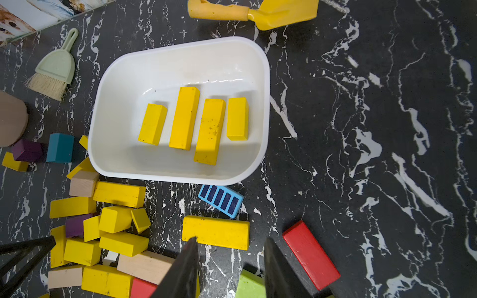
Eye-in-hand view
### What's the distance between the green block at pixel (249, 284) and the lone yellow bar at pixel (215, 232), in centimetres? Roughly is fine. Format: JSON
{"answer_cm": 7}

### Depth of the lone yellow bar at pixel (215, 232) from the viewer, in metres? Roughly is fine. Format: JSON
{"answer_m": 0.22}

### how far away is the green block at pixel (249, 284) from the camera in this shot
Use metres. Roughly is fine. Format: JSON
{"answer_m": 0.20}

